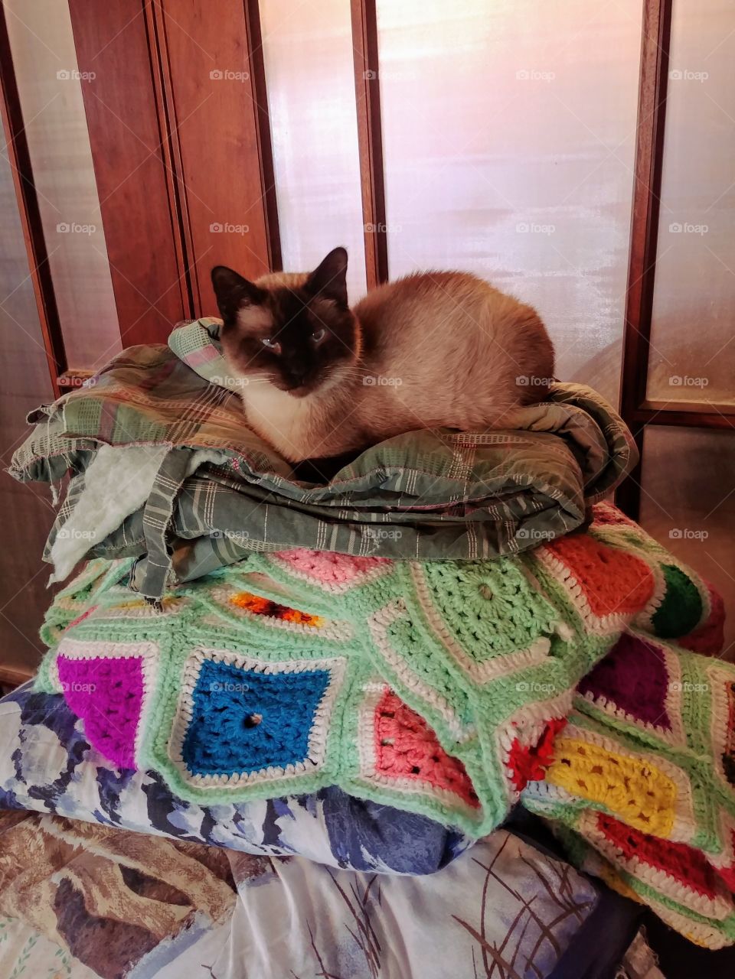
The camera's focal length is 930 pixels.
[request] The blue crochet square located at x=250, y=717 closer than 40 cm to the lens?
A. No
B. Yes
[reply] A
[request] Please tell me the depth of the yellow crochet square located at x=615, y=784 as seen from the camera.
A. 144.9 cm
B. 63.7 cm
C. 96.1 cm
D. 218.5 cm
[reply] B
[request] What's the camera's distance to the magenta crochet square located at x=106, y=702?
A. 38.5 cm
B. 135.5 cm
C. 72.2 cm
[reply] C
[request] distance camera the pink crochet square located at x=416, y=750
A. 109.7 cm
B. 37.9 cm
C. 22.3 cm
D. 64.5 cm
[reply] D
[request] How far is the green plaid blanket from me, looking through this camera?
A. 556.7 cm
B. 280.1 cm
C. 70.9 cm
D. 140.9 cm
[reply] C
